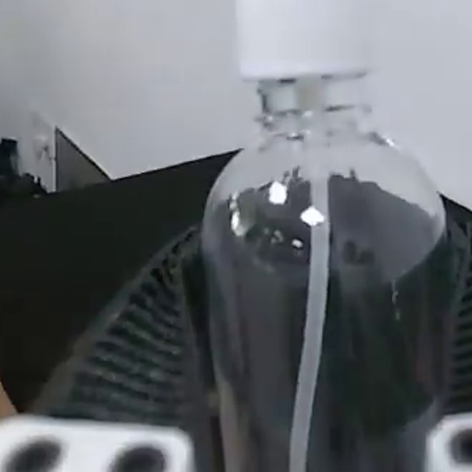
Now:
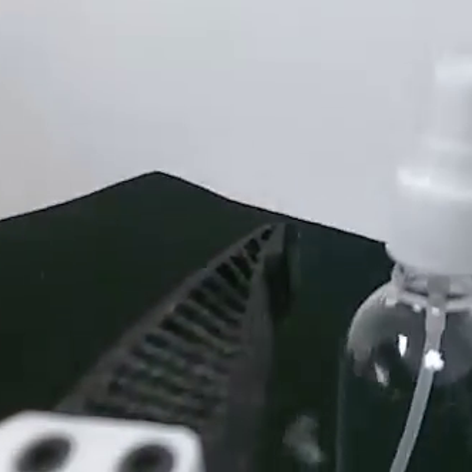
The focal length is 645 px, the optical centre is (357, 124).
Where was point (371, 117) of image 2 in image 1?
out of view
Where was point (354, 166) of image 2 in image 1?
out of view
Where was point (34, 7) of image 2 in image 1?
out of view
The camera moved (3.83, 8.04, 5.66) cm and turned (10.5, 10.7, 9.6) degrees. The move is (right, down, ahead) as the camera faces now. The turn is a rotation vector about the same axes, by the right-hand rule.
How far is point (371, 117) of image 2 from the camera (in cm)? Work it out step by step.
In image 1: out of view, so can't triangulate
Depth: about 43.5 cm
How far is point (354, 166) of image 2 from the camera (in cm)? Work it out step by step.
In image 1: out of view, so can't triangulate
Depth: about 44.8 cm
